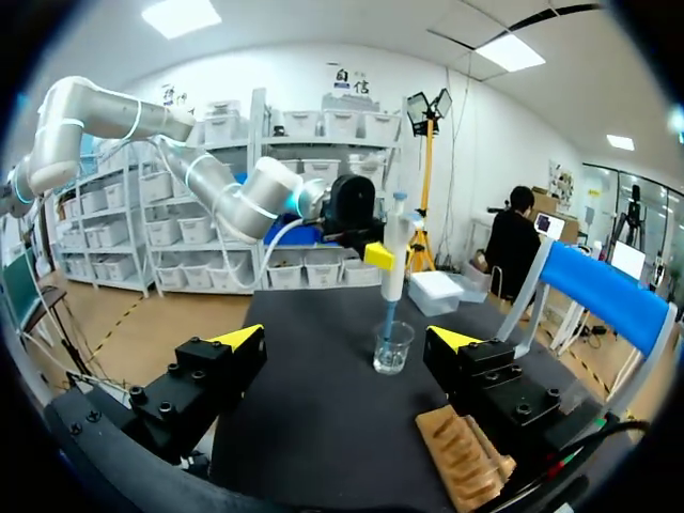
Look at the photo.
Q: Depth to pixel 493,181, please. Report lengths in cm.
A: It's about 245.8 centimeters away.
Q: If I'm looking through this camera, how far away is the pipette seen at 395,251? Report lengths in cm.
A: It's about 27.5 centimeters away.
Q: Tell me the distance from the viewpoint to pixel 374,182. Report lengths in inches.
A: The camera is 68.0 inches from pixel 374,182.
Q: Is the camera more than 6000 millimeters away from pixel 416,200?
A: No.
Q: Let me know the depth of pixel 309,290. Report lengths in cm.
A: Roughly 64.9 centimeters.
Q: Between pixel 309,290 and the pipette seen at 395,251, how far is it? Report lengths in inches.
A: approx 16.8 inches
